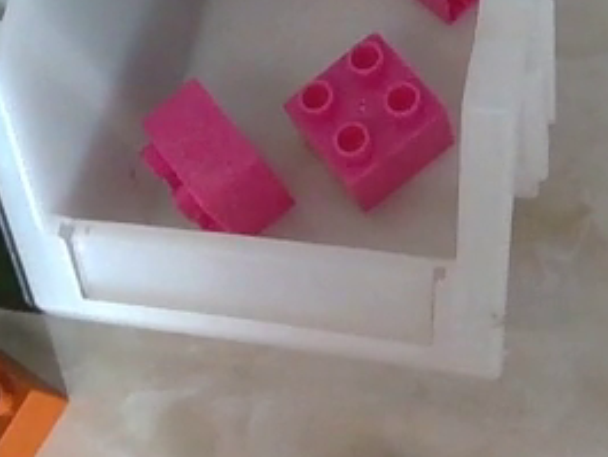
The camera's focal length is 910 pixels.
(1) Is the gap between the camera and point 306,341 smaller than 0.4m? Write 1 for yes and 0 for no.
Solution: 1
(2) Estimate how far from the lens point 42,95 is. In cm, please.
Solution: 21.8cm, roughly.
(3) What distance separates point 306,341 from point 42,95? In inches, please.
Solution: Close to 3.3in.
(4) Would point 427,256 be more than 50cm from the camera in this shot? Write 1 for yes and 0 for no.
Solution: 0
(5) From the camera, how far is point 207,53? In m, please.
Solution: Roughly 0.282m from the viewpoint.
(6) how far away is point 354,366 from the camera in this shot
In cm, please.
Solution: Close to 23.9cm.
